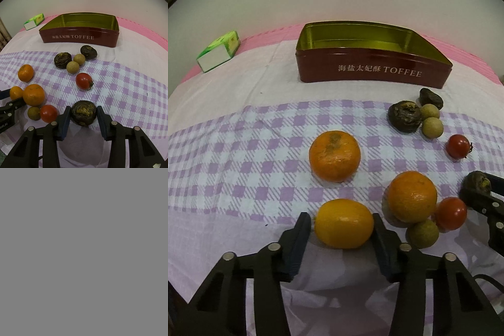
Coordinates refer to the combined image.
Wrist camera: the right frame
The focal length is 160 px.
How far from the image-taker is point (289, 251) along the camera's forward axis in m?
0.074

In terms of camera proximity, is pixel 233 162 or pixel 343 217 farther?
pixel 233 162

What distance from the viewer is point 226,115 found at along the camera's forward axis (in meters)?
0.178

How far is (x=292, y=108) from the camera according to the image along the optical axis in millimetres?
174

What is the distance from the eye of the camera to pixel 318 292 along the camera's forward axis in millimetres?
99

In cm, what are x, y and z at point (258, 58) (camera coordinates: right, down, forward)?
(-16.3, -23.3, 24.7)

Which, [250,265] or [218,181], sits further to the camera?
[218,181]

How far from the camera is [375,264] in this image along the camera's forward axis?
0.109m

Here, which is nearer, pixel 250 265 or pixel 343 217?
pixel 250 265

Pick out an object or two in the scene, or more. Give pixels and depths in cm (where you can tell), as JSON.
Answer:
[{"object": "mandarin", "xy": [412, 196], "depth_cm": 10.0}, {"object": "small yellow-orange citrus", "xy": [343, 223], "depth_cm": 9.4}, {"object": "green tissue box", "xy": [218, 51]}, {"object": "longan", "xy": [422, 234], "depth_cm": 10.0}, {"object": "cherry tomato", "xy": [451, 213], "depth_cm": 10.1}, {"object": "open red toffee tin", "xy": [374, 70], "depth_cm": 17.9}]

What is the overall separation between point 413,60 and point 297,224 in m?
0.231

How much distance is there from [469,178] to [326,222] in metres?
0.145

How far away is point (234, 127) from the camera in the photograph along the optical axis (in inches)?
6.42

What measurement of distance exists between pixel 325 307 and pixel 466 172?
0.659 feet

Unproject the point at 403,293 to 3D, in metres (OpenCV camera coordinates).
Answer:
(0.027, 0.049, 0.044)

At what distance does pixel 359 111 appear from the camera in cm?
17.0

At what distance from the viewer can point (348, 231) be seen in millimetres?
94

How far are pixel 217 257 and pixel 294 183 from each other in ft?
0.369
